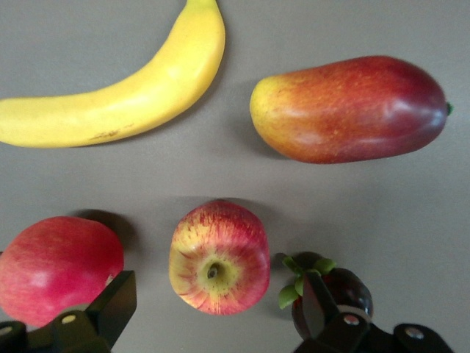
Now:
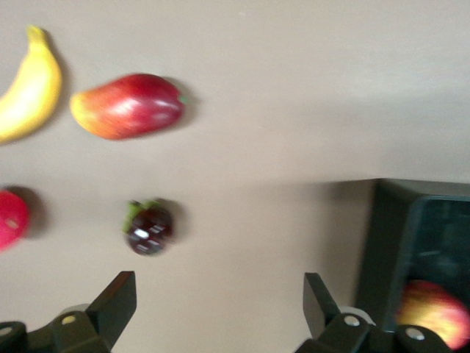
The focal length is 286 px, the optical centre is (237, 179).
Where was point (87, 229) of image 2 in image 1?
hidden
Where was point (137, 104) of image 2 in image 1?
[399, 105]
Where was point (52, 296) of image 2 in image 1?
out of view
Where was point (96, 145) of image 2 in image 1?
[250, 163]
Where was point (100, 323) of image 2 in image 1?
on the gripper
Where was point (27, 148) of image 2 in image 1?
[137, 154]
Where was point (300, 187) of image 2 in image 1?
out of view
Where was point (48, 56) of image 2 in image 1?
[217, 13]
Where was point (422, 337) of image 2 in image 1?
on the gripper
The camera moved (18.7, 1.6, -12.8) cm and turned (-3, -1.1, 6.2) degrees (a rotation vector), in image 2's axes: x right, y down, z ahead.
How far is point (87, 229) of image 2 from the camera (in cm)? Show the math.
Same point in image 1: hidden, so can't triangulate
Depth: about 38.1 cm
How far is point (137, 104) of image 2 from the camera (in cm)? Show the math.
Same point in image 1: (399, 105)
Lens distortion: small
Without the rotation = (399, 105) rotated by (3, 1.1, -6.2) degrees = (399, 70)
Parallax in x = 399 - 137 = 262 px
Pixels from centre = 399 - 237 = 162 px
Depth = (focal length * move right - pixels from centre * move ahead) / parallax = (286 * 18.7 - 162 * (-12.8)) / 262 = (5348.2 - (-2073.6)) / 262 = 7421.8 / 262 = 28.3 cm
